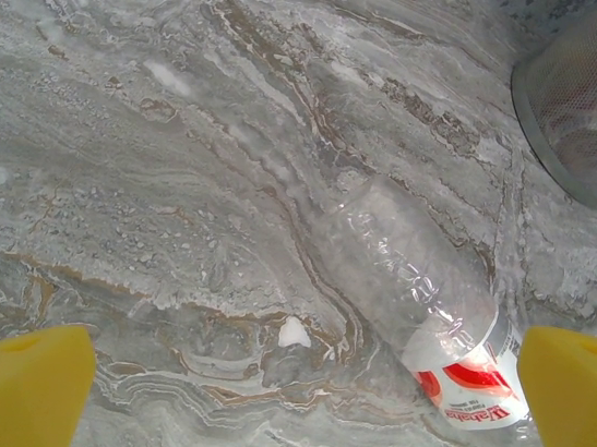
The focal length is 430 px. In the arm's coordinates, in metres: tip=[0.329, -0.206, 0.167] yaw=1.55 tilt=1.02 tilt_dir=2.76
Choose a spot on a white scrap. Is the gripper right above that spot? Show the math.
White scrap: at (294, 333)
Where the gripper would land: (152, 381)
Offset right in the image ≈ 0.078 m
Offset up in the image ≈ 0.029 m
Image right, in the arm's axes = (cos(yaw), sin(yaw)) = (cos(1.55), sin(1.55)) = (0.021, 1.000)
Image up, in the arm's axes = (-sin(yaw), cos(yaw)) = (-1.000, 0.021)
Move = offset right · image right + offset up · image up = 0.078 · (0.021, 1.000) + 0.029 · (-1.000, 0.021) = (-0.027, 0.079) m
Target = tip + move = (0.329, -0.206) + (-0.027, 0.079) = (0.302, -0.127) m
Length of the move = √((-0.027)² + 0.079²) = 0.083 m
Lined up (within 0.02 m)? 0.083 ≥ 0.02, so no
